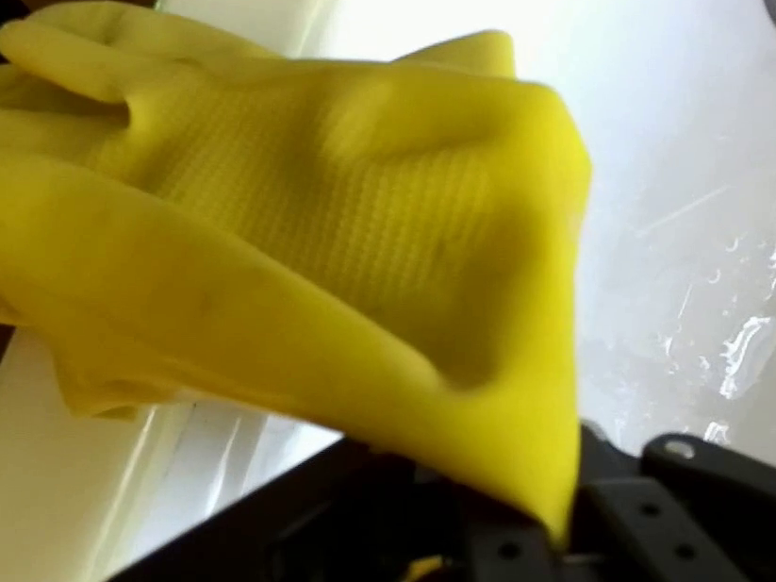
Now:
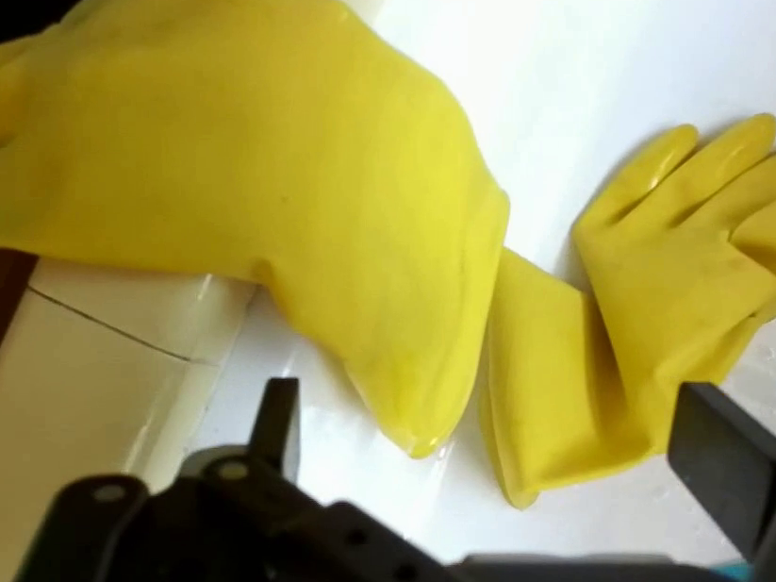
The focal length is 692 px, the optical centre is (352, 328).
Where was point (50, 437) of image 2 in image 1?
[58, 435]
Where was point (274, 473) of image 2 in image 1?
on the gripper
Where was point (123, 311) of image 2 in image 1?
hidden
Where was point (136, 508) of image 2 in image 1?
on the gripper
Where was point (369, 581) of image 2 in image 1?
on the gripper
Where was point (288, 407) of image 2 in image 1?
on the gripper
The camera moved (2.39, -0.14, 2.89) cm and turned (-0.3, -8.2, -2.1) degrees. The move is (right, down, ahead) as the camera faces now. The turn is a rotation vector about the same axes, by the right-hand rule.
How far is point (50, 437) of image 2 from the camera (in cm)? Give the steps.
In image 1: (58, 435)
Lens distortion: small
With the camera's turn undone = (58, 435) rotated by (0.3, 8.2, 2.1) degrees = (166, 418)
Disparity in x = 166 − 50 = 116 px
Pixels from centre = 166 − 352 = -186 px
Depth = (focal length × move right − pixels from centre × move ahead) / disparity = (692 × 2.39 − (-186) × 2.89) / 116 = (1653.88 − (-537.54)) / 116 = 2191.42 / 116 = 18.9 cm
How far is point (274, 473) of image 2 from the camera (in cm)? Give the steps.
In image 1: it moves with the camera, so can't triangulate
Depth by eye ≈ 11.6 cm
